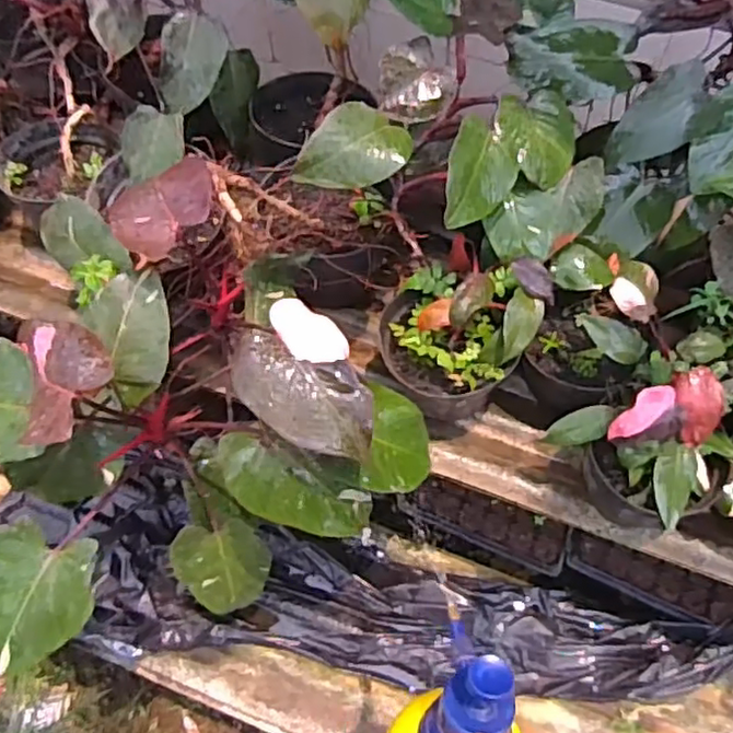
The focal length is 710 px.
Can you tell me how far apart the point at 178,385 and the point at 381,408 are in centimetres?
25.7

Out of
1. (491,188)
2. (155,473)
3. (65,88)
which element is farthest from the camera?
(155,473)

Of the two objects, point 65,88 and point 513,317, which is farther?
point 65,88

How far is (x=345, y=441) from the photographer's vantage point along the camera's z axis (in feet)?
2.318

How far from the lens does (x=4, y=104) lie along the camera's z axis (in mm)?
1187

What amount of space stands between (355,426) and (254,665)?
1.899 ft

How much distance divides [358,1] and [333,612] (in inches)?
34.09

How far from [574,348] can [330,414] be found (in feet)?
1.246

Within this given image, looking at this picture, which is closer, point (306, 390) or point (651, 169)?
point (306, 390)

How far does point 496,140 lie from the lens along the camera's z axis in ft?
2.649

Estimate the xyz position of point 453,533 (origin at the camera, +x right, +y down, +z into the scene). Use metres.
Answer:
(0.143, 0.274, 1.157)

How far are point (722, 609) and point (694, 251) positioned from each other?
545 mm

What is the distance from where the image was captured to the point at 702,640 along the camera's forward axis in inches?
41.72

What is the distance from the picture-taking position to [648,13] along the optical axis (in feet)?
2.821

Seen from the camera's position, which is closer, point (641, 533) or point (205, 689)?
point (641, 533)

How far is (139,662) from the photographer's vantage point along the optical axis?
1.084 metres

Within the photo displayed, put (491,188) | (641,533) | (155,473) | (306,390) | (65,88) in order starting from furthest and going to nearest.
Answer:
(155,473) → (65,88) → (641,533) → (491,188) → (306,390)

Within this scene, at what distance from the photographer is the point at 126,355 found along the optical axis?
0.785 m

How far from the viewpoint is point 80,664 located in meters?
1.427

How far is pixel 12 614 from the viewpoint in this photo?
0.791 metres

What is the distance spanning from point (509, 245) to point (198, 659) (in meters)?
0.773

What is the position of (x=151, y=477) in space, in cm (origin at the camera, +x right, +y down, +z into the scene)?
(-37.4, 19.5, 125.9)

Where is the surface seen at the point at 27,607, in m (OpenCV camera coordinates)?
(-0.366, 0.262, 0.783)
